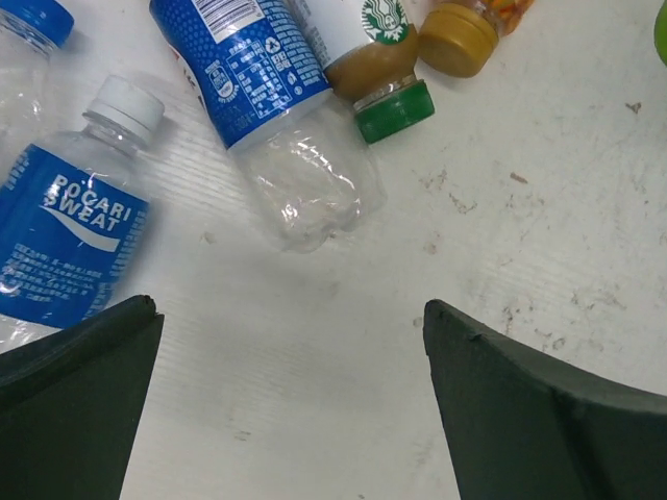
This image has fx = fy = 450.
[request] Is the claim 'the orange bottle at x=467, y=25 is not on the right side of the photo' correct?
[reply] No.
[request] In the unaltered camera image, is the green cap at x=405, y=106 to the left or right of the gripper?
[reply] Right.
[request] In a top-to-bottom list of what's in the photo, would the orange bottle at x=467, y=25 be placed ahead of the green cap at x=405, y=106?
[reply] Yes.
